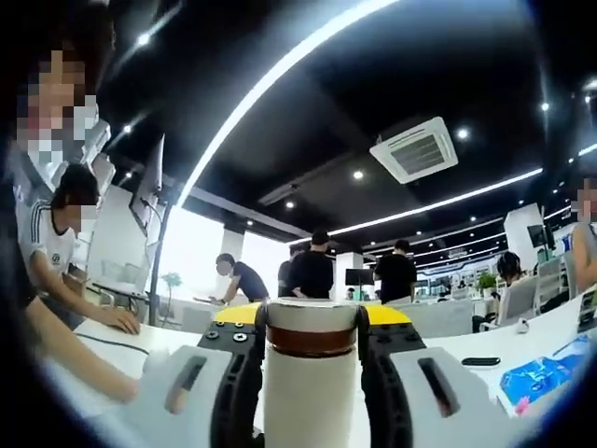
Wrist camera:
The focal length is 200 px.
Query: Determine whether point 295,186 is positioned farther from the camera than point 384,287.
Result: Yes
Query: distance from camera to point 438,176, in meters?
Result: 2.82 m
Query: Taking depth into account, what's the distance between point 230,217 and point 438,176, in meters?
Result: 4.64 m
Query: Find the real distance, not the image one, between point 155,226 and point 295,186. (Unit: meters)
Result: 3.01 m
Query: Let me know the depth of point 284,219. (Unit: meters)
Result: 4.79 m
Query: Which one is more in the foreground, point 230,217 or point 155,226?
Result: Point 155,226
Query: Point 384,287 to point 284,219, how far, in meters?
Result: 3.12 m
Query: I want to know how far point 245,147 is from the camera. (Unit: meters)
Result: 2.65 m
